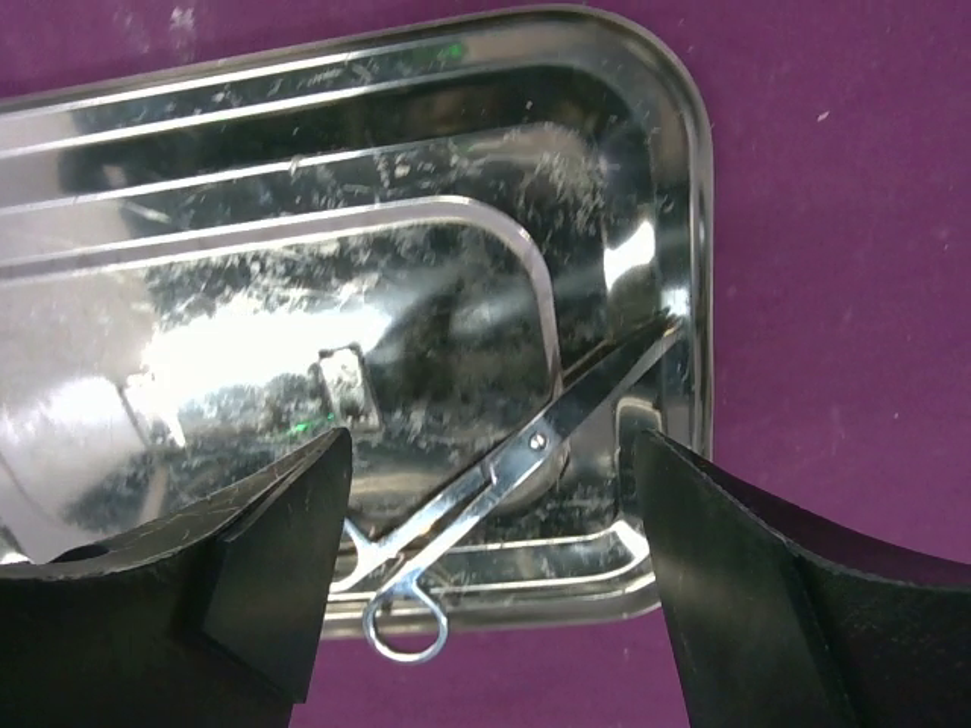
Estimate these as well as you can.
[request] Which is closer to the manipulator's fingertips, the steel tray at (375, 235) or the thin silver instrument?
[reply] The closer one is the thin silver instrument.
